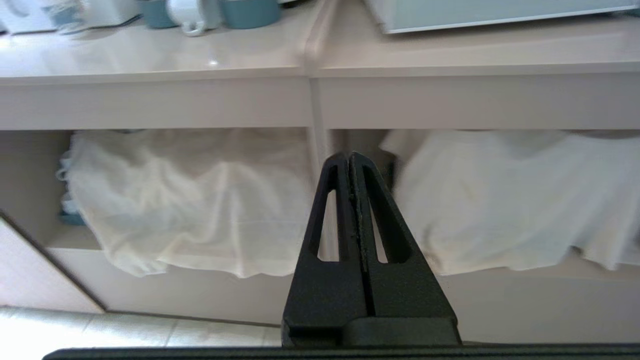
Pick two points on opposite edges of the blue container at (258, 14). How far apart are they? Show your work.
Actual span ~ 10.7 cm
Opposite edges: (223, 14), (280, 14)
Span in pixels = 280 - 223 = 57 px
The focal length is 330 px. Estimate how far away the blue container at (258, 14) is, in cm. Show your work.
Distance from the camera = focal length * actual span / span in pixels = 330 * 10.7 / 57 = 61.9 cm
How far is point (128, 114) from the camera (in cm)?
55.0
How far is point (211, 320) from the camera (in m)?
1.10
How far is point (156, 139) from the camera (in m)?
0.85
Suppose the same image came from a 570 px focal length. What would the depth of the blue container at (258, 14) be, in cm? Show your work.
Distance from the camera = focal length * actual span / span in pixels = 570 * 10.7 / 57 = 107.0 cm
